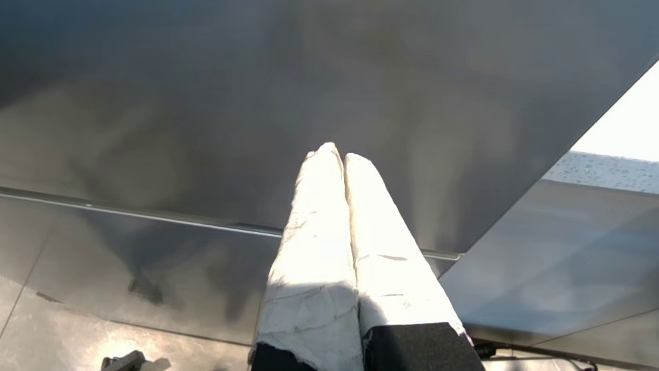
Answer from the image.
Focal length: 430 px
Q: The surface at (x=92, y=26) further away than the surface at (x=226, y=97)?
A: no
